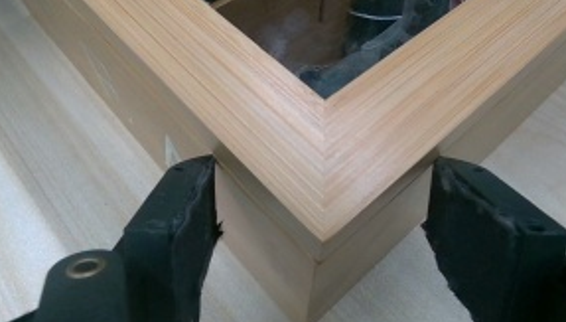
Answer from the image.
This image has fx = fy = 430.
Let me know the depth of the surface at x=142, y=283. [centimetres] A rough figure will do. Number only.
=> 7
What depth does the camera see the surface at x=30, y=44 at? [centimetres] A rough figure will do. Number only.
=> 23
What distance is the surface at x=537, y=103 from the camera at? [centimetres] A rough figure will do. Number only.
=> 19
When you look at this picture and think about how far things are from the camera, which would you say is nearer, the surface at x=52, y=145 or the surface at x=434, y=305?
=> surface at x=434, y=305
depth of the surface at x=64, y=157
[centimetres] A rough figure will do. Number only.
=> 19
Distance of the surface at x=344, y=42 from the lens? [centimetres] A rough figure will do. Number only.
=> 19
